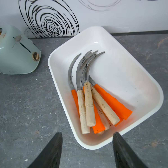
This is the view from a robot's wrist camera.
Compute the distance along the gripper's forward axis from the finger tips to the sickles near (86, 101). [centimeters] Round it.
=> Close to 16 centimeters.
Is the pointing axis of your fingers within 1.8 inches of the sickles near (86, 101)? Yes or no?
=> No.
